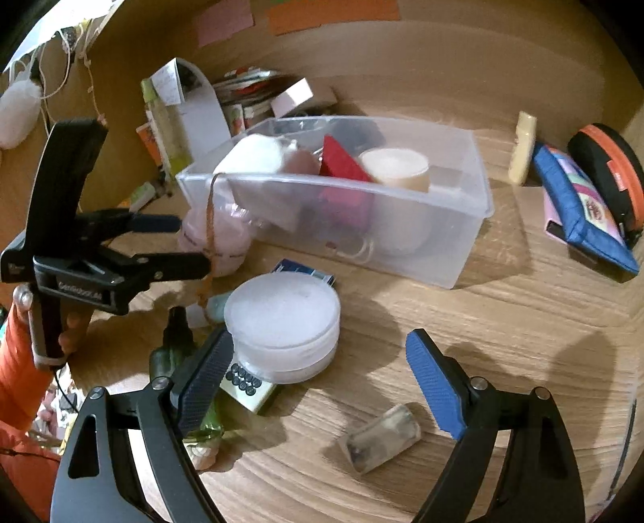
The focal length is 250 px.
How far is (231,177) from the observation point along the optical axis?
174 millimetres

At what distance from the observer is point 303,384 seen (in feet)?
0.446

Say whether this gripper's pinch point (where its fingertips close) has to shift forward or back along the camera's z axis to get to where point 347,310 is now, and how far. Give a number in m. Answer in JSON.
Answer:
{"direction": "forward", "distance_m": 0.038}

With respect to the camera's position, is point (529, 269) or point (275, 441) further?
point (529, 269)

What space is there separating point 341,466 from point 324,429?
0.079 ft

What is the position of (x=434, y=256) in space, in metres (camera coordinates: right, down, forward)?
(0.075, -0.007, 0.148)

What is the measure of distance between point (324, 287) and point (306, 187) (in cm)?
6.4

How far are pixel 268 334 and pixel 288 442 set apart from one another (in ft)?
0.209

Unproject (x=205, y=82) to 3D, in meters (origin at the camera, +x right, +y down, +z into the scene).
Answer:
(-0.153, -0.252, 0.245)

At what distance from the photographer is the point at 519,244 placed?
178 mm

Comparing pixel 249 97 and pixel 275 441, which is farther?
pixel 249 97

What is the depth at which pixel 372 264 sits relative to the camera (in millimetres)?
183

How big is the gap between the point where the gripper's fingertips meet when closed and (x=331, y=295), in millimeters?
23

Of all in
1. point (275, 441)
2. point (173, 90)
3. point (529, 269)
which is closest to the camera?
point (275, 441)

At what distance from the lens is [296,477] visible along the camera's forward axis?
0.097m

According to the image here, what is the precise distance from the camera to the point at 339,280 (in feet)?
0.611

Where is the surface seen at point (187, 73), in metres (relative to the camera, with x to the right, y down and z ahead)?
(-0.184, -0.275, 0.236)

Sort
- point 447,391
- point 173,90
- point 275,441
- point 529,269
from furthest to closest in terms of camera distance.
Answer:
1. point 173,90
2. point 529,269
3. point 275,441
4. point 447,391

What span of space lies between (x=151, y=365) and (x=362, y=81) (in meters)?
0.410

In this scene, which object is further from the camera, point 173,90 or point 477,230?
point 173,90

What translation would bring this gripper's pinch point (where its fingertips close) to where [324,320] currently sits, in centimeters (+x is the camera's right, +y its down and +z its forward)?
(0.2, -1.0, -0.6)

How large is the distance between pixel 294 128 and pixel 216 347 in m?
0.287

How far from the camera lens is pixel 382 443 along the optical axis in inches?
3.81

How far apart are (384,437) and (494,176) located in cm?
33.7

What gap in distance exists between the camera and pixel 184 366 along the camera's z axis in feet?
0.249

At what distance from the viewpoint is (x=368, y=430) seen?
0.342 ft

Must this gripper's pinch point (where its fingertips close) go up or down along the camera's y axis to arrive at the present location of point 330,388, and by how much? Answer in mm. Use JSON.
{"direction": "down", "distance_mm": 33}
